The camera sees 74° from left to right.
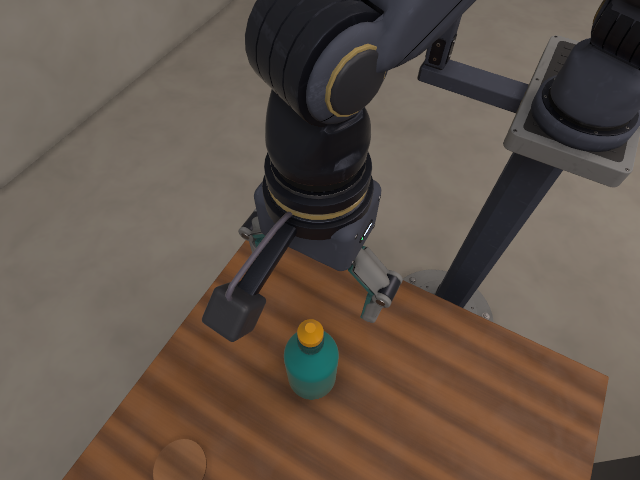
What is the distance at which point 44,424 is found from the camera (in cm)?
128.6

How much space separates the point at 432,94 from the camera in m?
2.113

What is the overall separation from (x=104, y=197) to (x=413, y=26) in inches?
72.41

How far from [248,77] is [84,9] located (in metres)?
0.748

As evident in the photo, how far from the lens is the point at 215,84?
7.032 feet

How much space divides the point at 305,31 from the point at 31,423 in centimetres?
155.8

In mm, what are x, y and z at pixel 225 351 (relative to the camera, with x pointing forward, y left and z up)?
(660, 147, -173)

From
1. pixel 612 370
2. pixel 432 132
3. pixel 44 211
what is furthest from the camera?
pixel 432 132

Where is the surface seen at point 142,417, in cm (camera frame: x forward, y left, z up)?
(60.8, 25.4, -25.4)

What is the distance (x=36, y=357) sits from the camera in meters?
1.395

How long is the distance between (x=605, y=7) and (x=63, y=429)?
5.207ft

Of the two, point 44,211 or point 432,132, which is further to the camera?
point 432,132

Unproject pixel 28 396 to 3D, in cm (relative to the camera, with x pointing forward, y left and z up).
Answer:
(132.9, 91.3, -49.0)

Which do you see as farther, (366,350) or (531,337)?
(531,337)

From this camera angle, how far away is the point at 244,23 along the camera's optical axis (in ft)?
7.987

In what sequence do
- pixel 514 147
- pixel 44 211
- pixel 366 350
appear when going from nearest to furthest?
pixel 514 147 < pixel 366 350 < pixel 44 211

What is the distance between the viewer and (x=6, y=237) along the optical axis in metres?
1.645

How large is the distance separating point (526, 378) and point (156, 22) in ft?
7.459

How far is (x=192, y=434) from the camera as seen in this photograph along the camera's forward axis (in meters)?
0.596

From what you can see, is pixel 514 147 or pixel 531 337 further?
pixel 531 337

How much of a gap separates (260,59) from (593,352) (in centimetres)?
161.5

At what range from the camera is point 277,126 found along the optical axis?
8.43 inches

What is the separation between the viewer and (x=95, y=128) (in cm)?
196.9
